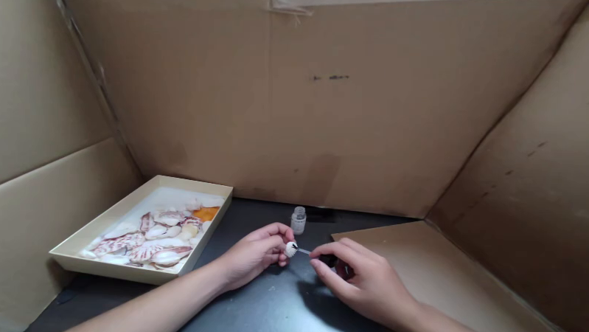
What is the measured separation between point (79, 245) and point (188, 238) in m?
0.143

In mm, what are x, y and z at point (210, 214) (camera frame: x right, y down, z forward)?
(-156, 120, 400)

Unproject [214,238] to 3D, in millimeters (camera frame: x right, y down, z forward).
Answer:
(-140, 168, 372)

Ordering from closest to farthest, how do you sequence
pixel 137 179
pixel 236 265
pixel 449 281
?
pixel 236 265
pixel 449 281
pixel 137 179

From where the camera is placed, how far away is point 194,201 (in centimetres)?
44.0

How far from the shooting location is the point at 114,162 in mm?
375

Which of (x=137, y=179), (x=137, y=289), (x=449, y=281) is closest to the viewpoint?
(x=137, y=289)

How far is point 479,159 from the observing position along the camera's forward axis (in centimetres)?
35.7

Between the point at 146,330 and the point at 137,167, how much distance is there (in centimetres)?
38.0

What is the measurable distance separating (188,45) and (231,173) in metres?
0.264

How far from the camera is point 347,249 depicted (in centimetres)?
25.4

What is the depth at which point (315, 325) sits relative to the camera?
0.236m

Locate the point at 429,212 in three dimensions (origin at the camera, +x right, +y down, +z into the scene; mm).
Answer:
(242, 117, 435)

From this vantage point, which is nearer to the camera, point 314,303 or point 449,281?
point 314,303

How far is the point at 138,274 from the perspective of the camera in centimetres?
24.5

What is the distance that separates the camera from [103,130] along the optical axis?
0.355 m

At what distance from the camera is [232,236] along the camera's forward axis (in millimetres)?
374

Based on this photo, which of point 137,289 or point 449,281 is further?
point 449,281

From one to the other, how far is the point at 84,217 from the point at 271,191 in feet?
0.971

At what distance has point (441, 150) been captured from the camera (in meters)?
0.365

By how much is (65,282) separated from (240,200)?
1.035 feet

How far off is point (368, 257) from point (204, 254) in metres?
0.247
